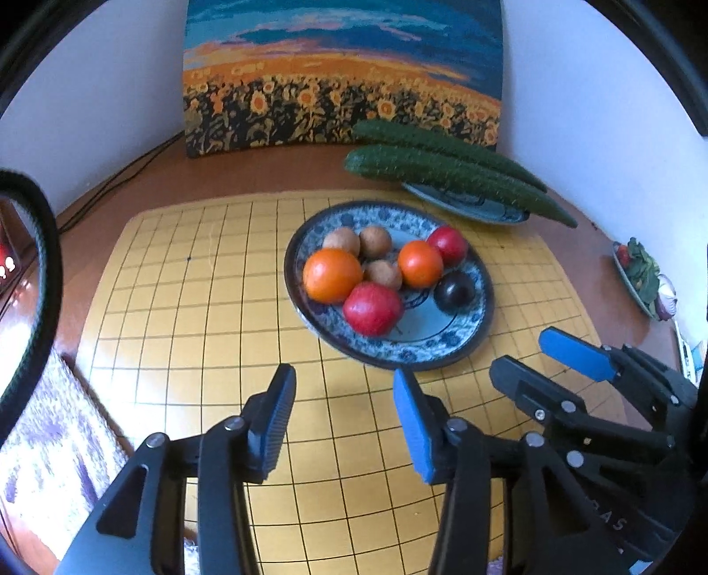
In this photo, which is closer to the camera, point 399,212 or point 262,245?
point 262,245

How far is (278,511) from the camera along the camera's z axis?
0.103 m

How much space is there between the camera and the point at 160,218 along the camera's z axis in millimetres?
213

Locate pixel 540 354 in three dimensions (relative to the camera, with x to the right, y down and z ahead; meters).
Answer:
(0.156, 0.042, 0.170)

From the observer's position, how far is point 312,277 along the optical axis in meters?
0.151

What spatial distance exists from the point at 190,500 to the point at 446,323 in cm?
18.9

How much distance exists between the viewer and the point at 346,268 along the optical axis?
0.151 metres

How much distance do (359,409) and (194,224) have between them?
202 mm

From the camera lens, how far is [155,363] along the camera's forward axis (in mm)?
138

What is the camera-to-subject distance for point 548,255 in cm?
24.4

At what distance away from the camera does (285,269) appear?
0.168 meters

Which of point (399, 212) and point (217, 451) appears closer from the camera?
point (217, 451)

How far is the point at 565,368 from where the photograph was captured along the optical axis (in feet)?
0.537

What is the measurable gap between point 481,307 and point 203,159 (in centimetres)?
35.9

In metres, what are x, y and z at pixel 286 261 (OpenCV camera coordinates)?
(-0.036, -0.026, 0.172)

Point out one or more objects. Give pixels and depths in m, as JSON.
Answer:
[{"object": "sunflower painting", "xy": [340, 74], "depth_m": 0.267}, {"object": "blue-patterned plate", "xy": [460, 349], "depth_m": 0.151}, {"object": "dark plum", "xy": [454, 290], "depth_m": 0.160}]

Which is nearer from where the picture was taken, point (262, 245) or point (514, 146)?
point (262, 245)

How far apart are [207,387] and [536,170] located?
618mm
